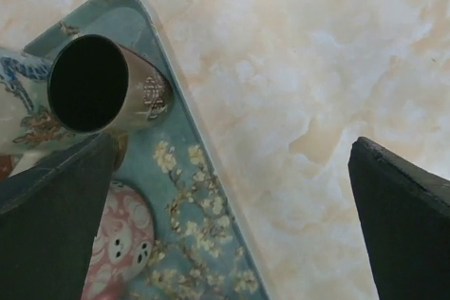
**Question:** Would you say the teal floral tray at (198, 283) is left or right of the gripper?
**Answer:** left

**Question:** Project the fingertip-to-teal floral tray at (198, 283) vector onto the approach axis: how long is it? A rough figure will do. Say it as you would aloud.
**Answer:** eleven millimetres

